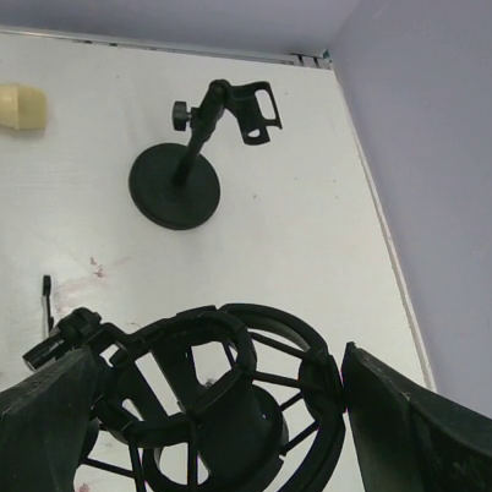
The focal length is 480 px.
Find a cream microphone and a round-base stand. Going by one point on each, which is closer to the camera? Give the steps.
Cream microphone: at (16, 107), depth: about 51.3 cm
Round-base stand: at (174, 207), depth: about 58.4 cm
Compare the depths: 51.3 < 58.4
Answer: cream microphone
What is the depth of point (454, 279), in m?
0.64
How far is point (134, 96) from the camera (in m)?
0.62
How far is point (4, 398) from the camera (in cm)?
10.4
